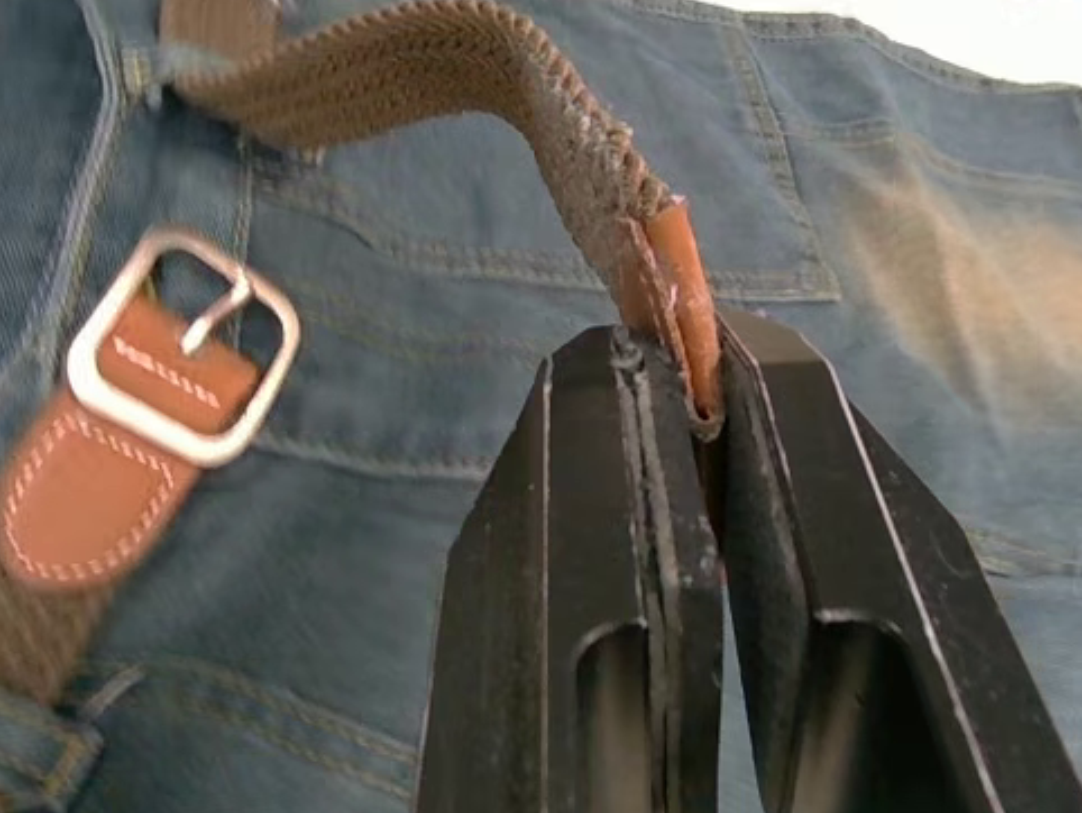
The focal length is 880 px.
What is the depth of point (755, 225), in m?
0.32
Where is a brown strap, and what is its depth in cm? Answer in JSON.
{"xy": [84, 497], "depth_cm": 16.7}
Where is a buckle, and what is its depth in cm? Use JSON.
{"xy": [209, 452], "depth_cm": 18.2}
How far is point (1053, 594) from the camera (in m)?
0.27
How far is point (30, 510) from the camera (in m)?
0.16
